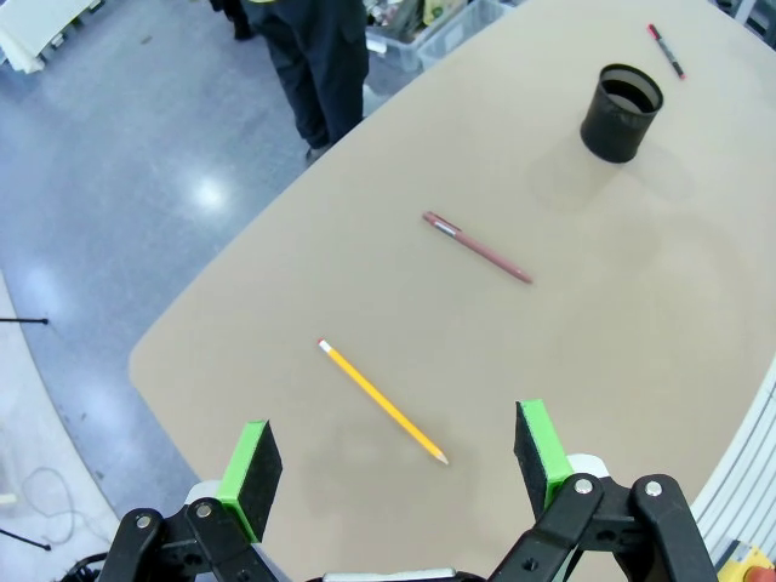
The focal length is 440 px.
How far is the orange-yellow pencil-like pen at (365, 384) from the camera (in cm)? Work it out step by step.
True size ≈ 18.2 cm
Edges: (319, 340), (447, 463)
Apparent size = √((447 − 319)² + (463 − 340)²) = 178 px
Depth = focal length × true size / apparent size = 440 × 18.2 / 178 = 45.0 cm
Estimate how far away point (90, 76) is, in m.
2.111
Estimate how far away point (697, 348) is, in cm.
41.4
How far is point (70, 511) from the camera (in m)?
1.311
